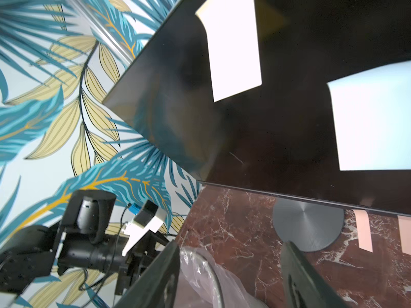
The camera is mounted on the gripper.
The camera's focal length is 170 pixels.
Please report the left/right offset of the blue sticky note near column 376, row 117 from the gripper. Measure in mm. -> 113 mm right
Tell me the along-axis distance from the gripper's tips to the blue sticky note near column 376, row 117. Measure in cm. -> around 6.9 cm
